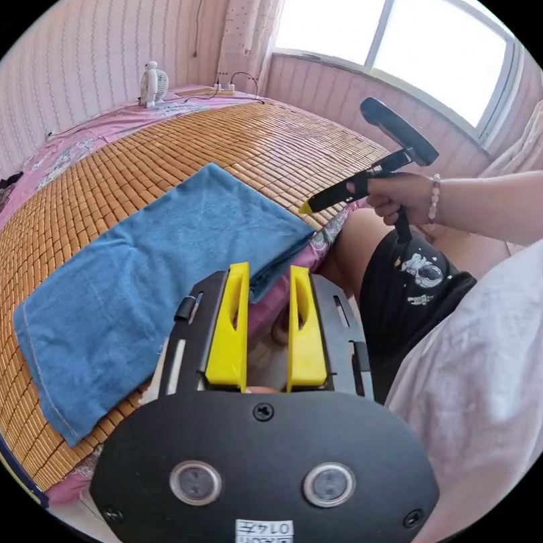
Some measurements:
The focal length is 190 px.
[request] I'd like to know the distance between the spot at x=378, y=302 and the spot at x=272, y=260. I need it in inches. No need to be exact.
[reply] 9in.
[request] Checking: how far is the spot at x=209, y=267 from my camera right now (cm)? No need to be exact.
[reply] 31cm.
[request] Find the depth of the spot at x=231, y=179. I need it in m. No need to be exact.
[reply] 0.43m.
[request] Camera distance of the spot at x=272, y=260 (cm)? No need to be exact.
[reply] 33cm.
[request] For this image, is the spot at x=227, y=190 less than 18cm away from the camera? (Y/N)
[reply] N.
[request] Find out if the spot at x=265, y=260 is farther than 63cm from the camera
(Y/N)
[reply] N.
